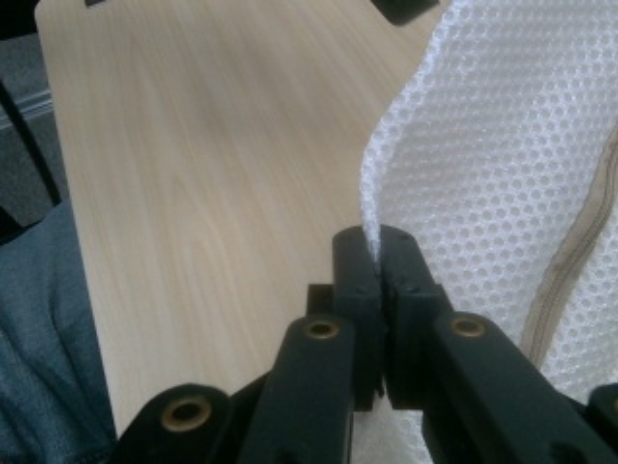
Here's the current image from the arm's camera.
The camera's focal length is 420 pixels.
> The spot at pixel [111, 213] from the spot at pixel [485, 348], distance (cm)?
Close to 25.5 centimetres.
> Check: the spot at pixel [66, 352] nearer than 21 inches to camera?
yep
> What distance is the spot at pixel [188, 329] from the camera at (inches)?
The spot at pixel [188, 329] sits about 9.0 inches away.
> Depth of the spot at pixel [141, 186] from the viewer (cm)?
Its depth is about 27.3 centimetres.
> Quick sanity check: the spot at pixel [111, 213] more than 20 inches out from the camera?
nope
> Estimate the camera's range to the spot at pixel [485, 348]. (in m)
Looks like 0.064 metres.
